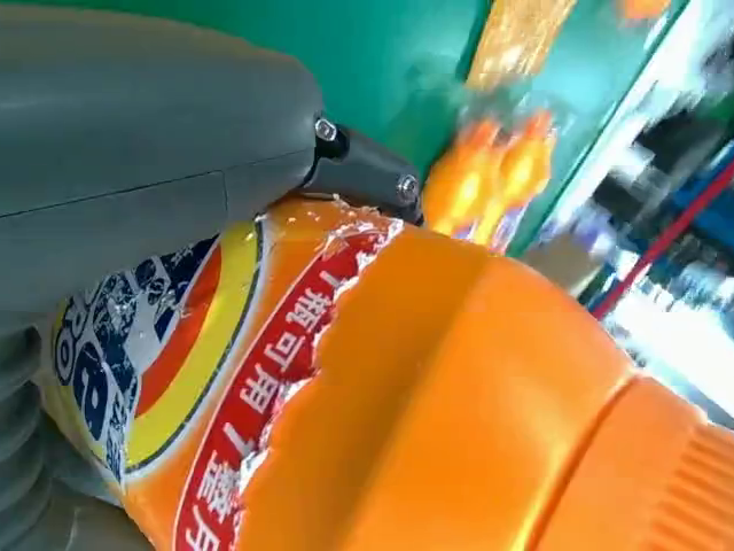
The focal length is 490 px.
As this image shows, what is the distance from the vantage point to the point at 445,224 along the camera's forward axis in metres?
0.467

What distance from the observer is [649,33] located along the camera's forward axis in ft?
1.973

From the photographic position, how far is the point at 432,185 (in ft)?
1.501

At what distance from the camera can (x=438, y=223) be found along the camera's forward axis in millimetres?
468
